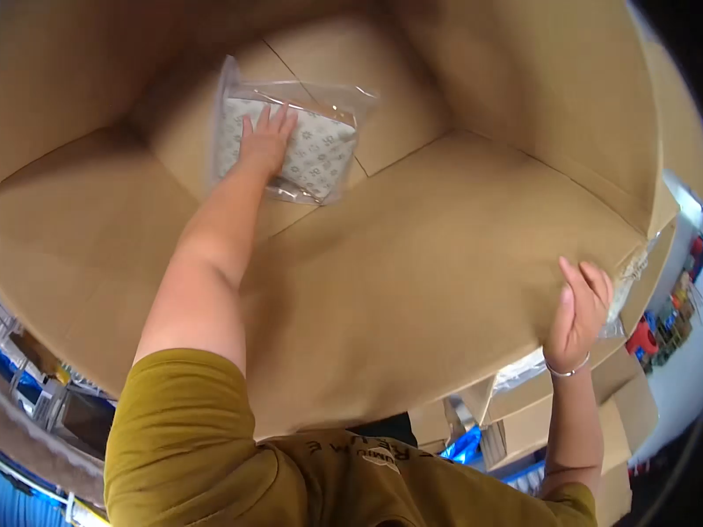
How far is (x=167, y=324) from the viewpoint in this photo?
165mm

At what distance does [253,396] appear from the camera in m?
0.357

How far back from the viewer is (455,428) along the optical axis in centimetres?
136.6

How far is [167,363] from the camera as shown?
0.447 feet

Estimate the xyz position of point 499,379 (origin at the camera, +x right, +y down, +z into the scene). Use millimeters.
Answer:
(431, 320, 636)

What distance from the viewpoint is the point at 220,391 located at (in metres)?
0.142

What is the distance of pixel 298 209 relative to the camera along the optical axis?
0.715m

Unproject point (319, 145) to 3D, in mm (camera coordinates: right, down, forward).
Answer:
(-61, -244, 522)

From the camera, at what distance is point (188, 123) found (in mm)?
575

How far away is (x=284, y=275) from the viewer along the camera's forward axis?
54.0 centimetres

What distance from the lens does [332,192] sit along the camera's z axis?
0.721 metres
